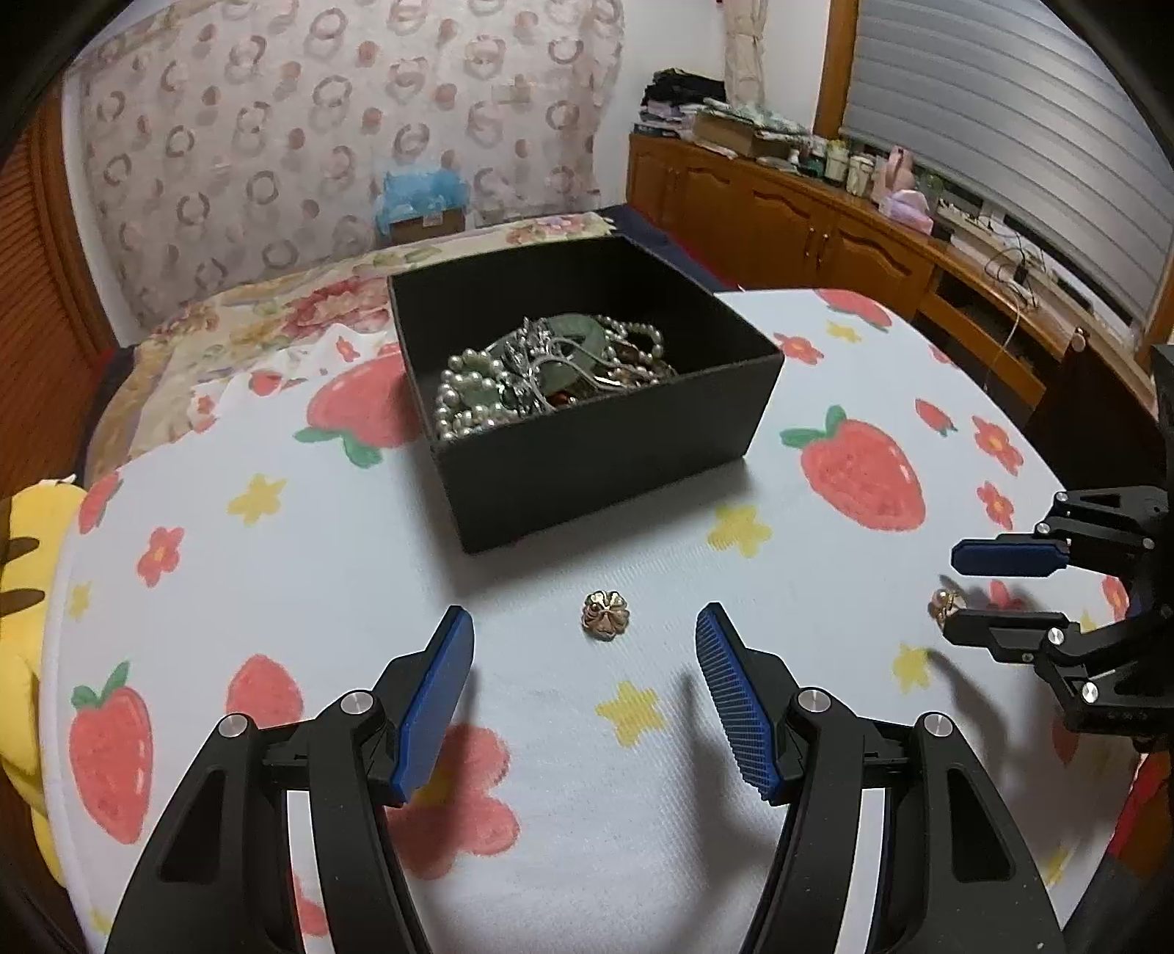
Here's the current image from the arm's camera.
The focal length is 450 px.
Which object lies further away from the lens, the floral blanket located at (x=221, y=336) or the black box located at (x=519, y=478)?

The floral blanket.

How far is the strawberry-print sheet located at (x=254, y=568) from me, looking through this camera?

~14.6 centimetres.

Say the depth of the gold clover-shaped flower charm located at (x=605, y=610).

~14.2 centimetres.

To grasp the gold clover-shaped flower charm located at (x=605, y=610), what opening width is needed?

~1.5 centimetres.

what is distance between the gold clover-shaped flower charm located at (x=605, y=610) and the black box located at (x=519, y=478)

~5.0 centimetres.

